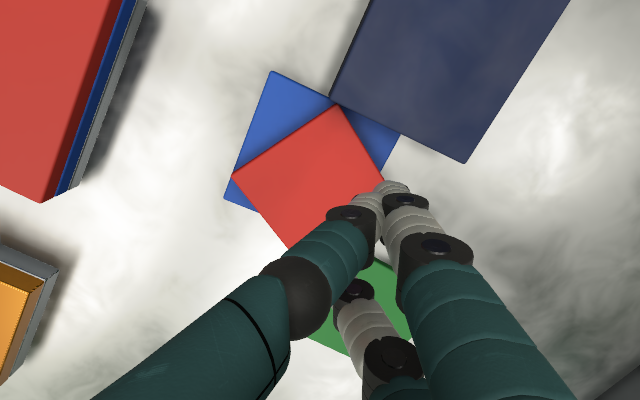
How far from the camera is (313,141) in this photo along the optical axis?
24.0 cm

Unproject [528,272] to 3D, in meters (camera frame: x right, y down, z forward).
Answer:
(0.202, 0.070, 0.310)

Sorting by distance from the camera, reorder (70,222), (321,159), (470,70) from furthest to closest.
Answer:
(70,222) → (321,159) → (470,70)

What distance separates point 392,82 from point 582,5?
0.15m

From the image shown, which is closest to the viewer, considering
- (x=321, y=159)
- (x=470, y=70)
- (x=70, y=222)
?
(x=470, y=70)

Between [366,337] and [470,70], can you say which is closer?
[366,337]

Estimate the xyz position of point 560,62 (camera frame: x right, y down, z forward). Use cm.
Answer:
(18.1, -10.4, 24.1)

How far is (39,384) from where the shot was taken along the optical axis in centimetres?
35.4

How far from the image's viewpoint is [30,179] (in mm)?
224

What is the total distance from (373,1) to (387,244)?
165mm

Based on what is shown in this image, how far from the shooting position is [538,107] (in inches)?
9.95

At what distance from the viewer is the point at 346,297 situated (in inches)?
4.75

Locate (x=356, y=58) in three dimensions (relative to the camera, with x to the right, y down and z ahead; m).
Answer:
(0.023, -0.090, 0.205)

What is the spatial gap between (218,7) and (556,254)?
1.175 feet

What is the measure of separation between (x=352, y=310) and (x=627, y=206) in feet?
1.04

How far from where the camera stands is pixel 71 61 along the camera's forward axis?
19.7 centimetres

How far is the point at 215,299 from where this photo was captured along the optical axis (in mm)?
316

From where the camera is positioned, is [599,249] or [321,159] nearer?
[321,159]

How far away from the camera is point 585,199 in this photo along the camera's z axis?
28.3 cm

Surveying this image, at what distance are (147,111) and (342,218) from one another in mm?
219

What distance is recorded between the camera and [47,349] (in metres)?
0.34

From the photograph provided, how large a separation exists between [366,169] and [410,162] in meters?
0.04

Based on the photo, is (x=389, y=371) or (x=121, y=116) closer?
(x=389, y=371)
